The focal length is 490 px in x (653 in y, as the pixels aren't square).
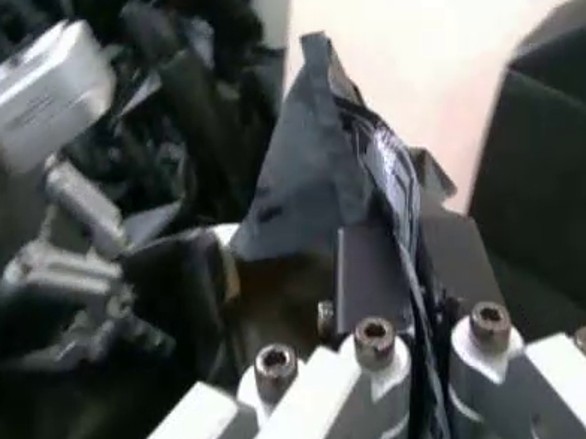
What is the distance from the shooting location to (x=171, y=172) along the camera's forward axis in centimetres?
83.3

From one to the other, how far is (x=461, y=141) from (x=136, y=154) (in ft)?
1.71

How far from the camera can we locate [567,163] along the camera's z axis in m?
0.37

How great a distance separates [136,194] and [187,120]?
0.408ft

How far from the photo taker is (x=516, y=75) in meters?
0.38

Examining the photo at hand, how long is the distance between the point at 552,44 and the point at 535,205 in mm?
100

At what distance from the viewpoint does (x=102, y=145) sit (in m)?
0.81

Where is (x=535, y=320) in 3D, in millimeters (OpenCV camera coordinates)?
(219, 68, 418)

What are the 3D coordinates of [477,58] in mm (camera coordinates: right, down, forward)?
(196, -128, 494)

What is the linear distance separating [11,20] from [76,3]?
103mm

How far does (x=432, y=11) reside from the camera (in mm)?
537

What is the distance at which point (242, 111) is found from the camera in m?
0.93

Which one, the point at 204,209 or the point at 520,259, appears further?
the point at 204,209

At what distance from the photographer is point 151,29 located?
2.565ft

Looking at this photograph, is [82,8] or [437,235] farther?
[82,8]

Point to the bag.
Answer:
[320, 153]

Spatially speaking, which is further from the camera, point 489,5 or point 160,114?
point 160,114

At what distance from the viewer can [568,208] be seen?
1.233 ft
